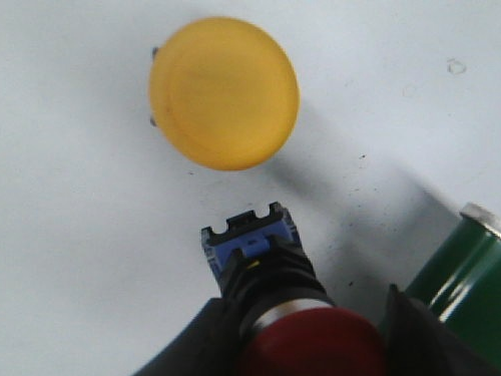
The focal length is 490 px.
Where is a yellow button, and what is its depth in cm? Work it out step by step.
Pixel: (222, 89)
Opposite edges: (169, 38), (279, 148)
Size in pixels = √((279 - 169)² + (148 - 38)²) = 156 px
Real size ≈ 3.9 cm
Distance = focal length × real size / size in pixels = 490 × 3.9 / 156 = 12.2 cm
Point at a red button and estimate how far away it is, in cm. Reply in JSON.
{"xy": [312, 370], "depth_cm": 11.0}
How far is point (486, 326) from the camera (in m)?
0.17
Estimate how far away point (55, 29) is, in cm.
18.0
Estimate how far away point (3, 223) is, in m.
0.19
